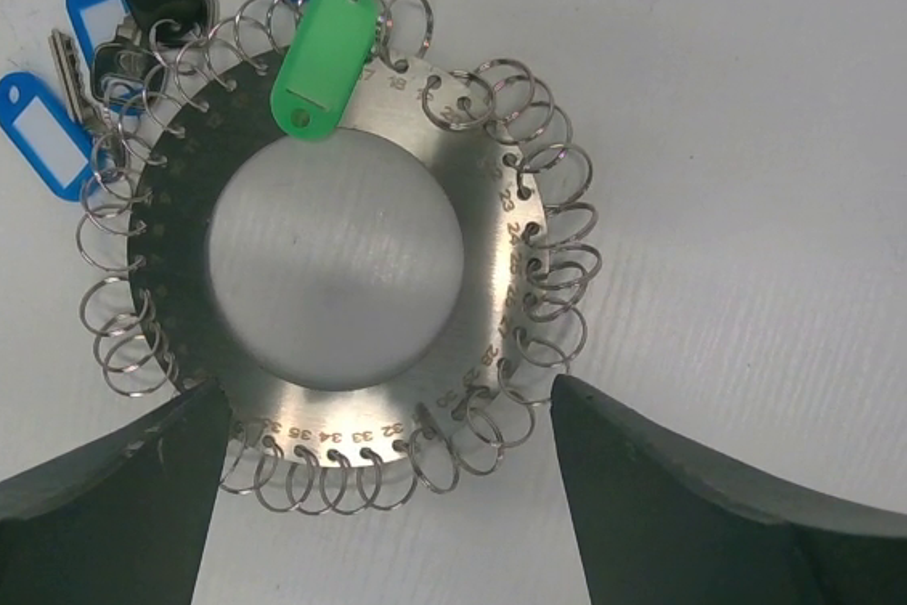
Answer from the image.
Q1. If the picture were flipped upside down, would the blue tag @ [56, 146] be above the green tag @ [334, 39]?
A1. Yes

Q2. In a horizontally mirrored copy of this shot, the blue tag @ [56, 146] sits on which side of the green tag @ [334, 39], right or left?
A2. Right

Q3. If you cut the photo vertically between the green tag @ [334, 39] and the blue tag @ [56, 146], would the blue tag @ [56, 146] be on the right-hand piece?
A3. No

